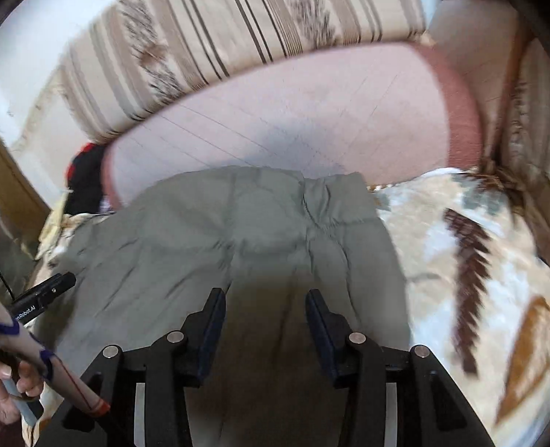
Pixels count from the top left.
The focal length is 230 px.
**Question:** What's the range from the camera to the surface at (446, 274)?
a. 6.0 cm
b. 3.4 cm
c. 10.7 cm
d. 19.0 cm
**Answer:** d. 19.0 cm

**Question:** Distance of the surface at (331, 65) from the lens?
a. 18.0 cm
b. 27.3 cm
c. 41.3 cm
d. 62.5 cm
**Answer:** b. 27.3 cm

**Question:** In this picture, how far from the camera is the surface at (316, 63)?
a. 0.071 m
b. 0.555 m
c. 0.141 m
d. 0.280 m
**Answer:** d. 0.280 m

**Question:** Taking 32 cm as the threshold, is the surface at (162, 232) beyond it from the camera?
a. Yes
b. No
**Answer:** b. No

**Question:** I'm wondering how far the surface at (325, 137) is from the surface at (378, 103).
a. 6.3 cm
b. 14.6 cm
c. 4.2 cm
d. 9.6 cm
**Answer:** d. 9.6 cm

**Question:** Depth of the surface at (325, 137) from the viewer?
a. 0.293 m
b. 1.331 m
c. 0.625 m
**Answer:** a. 0.293 m

